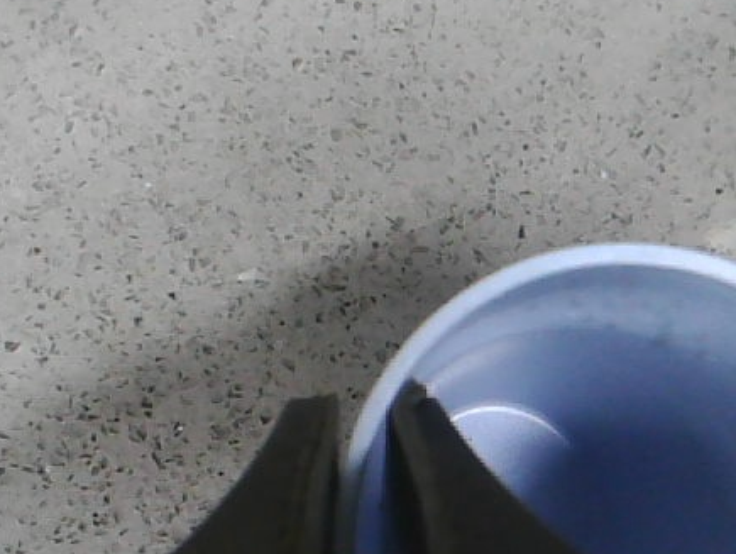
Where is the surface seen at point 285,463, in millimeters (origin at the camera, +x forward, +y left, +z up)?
(99, 10, -22)

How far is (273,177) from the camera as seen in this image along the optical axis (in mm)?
221

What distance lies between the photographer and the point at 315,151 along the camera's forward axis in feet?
0.731

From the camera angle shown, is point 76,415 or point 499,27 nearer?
point 76,415

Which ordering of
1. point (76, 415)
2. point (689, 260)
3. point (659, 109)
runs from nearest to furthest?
point (689, 260), point (76, 415), point (659, 109)

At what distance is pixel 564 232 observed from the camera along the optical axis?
0.728 ft

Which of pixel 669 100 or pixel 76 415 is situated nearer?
pixel 76 415

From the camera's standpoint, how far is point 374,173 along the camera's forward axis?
0.730 feet

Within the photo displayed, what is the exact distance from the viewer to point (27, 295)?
0.689ft

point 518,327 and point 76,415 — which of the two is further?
point 76,415

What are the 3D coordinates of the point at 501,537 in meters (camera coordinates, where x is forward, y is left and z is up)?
(0.082, -0.013, -0.025)

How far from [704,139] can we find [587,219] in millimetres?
41

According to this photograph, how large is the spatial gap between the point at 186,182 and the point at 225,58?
0.037m

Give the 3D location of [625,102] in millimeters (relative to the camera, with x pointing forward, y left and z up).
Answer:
(231, -71, 48)

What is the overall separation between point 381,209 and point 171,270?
5.7 cm

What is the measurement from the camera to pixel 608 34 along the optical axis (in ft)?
0.770

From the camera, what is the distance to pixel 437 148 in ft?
0.738

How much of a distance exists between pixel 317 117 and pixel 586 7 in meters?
0.084

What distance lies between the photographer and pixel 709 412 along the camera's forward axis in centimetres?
14.8

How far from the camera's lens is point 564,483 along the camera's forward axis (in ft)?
0.588

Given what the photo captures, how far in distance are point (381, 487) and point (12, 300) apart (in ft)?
0.437

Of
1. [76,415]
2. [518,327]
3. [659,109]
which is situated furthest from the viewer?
[659,109]

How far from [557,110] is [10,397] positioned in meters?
0.161
